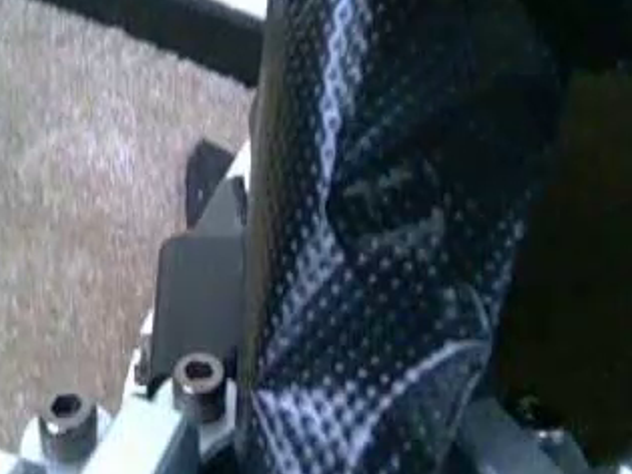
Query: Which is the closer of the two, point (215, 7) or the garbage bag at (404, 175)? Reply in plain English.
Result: Comparing point (215, 7) and the garbage bag at (404, 175), the smaller distance from the camera belongs to the garbage bag at (404, 175).
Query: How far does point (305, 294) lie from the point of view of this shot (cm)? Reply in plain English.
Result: In camera coordinates, point (305, 294) has a depth of 8.0 cm.
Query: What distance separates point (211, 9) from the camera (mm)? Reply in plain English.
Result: The range from the camera to point (211, 9) is 465 mm.
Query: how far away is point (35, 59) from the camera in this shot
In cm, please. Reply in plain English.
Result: Measured from the camera, point (35, 59) is 43.9 cm away.
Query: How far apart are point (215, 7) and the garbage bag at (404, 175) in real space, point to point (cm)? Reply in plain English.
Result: Between point (215, 7) and the garbage bag at (404, 175), the distance is 41.1 cm.
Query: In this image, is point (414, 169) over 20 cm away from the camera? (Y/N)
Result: N
